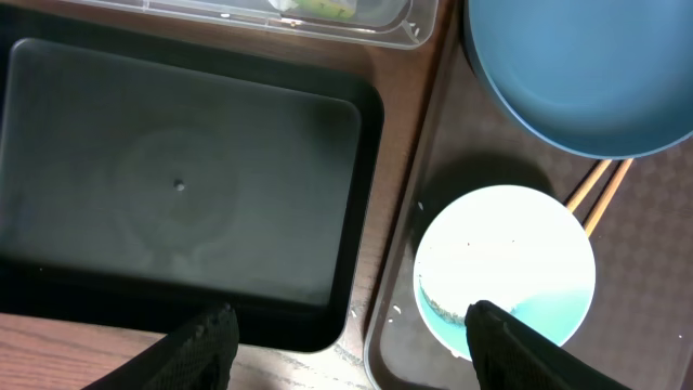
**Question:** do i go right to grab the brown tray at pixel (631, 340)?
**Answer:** yep

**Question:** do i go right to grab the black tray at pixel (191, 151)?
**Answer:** nope

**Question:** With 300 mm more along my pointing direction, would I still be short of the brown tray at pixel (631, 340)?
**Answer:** nope

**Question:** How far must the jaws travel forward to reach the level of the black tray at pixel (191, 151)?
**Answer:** The black tray at pixel (191, 151): 178 mm.

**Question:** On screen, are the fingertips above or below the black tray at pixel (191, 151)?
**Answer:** In the photo, the fingertips are below the black tray at pixel (191, 151).

